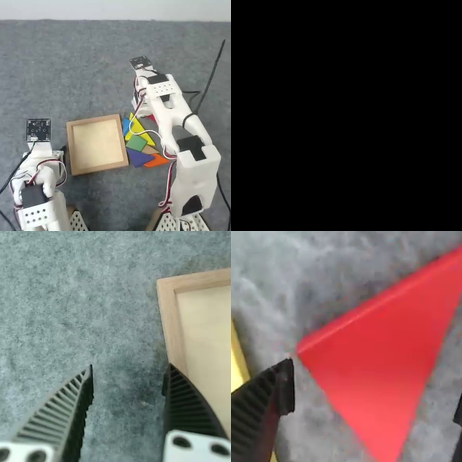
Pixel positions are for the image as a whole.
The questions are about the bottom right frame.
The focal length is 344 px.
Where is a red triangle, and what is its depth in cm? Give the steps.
Position in the image: (390, 347)
Edges: (332, 321), (435, 361)
Size in pixels = √((435 − 332)² + (361 − 321)²) = 110 px
True size ≈ 3.8 cm
Depth = focal length × true size / size in pixels = 344 × 3.8 / 110 = 11.9 cm
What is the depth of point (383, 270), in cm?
11.8
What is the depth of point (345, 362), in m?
0.12
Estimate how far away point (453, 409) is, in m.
0.14
